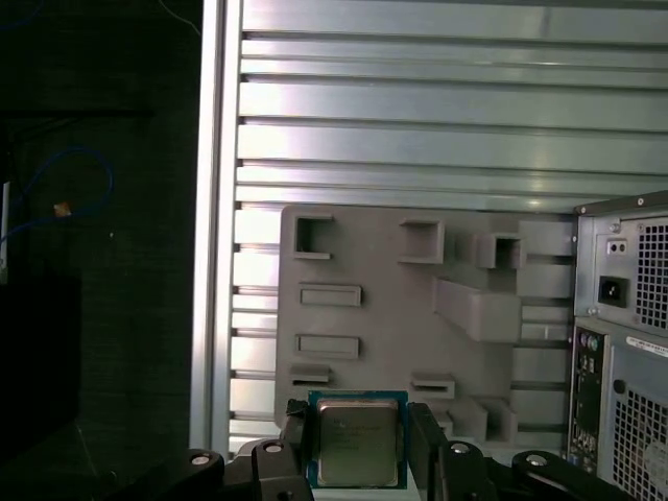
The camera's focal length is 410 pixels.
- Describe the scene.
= A gripper holds a computer processor over a grey plastic tray with several raised pockets. The tray sits on a ribbed metal surface, with part of a computer case on the right. The left side is a dark area with a thin blue cable.
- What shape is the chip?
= The chip is roughly square with rounded corners on its metal lid.
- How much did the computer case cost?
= Can't tell from the photo.
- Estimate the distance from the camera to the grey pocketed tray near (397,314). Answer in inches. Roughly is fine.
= 15
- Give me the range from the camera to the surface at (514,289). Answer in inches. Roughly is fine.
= 15
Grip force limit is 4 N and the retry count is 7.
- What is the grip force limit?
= The grip force limit is 4 N.
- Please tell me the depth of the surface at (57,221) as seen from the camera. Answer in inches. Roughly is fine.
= 49
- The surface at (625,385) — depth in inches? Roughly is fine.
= 12
